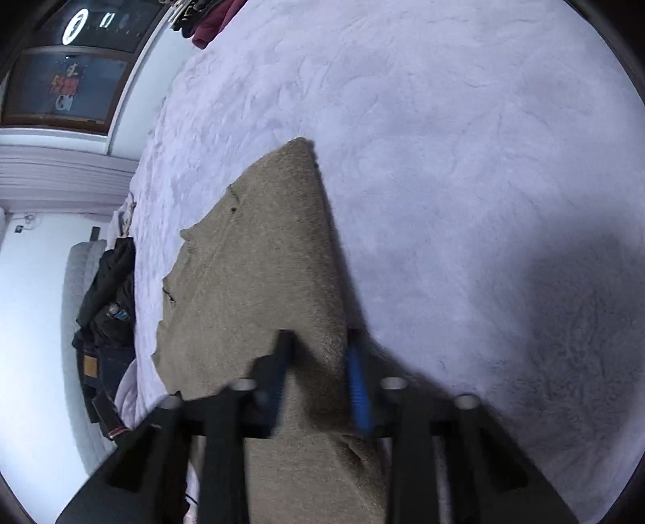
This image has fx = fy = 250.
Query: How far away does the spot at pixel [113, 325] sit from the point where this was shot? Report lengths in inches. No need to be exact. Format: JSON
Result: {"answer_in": 25}
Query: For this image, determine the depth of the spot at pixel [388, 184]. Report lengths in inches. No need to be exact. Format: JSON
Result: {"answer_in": 4}
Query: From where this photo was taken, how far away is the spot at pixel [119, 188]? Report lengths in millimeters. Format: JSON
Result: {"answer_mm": 1394}
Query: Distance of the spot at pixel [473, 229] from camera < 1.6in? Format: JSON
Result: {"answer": false}
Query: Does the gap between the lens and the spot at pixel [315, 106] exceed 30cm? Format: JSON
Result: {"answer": false}
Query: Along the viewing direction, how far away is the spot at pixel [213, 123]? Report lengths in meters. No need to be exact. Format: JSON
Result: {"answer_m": 0.22}
